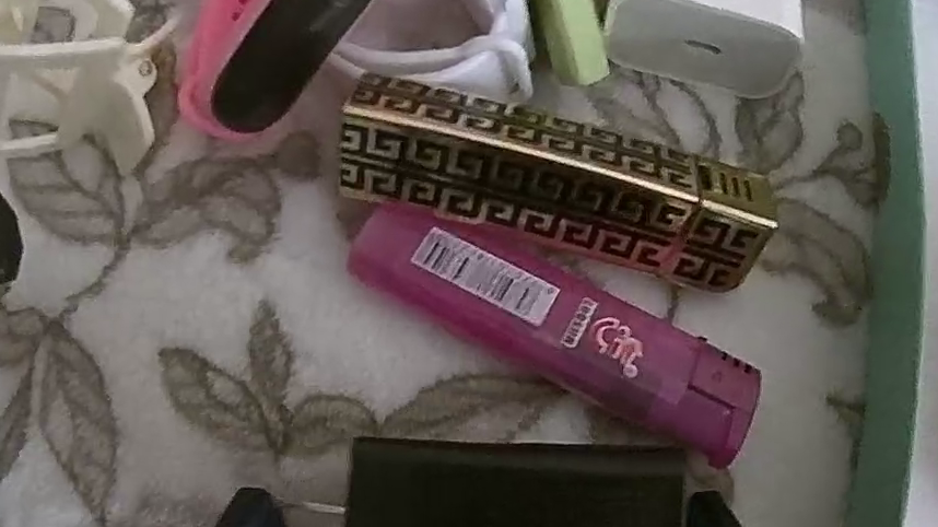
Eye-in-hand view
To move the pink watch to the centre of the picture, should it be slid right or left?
right

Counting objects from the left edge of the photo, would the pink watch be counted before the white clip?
no

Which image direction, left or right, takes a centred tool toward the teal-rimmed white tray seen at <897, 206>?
right

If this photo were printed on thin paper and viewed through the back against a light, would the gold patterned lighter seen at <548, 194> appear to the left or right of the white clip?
left

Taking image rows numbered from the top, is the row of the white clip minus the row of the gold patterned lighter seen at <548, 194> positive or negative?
negative

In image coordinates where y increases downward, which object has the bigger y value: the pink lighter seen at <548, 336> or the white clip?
the pink lighter

